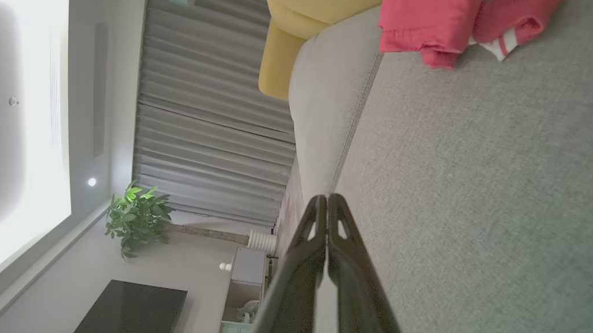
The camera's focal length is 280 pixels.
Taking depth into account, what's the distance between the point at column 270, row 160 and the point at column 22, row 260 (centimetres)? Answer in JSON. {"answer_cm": 265.4}
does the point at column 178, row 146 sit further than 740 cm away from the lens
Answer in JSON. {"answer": false}
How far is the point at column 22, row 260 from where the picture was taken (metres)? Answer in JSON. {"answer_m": 2.598}
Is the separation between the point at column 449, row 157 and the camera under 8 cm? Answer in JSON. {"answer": false}
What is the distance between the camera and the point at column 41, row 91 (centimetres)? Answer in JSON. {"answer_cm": 252.1}
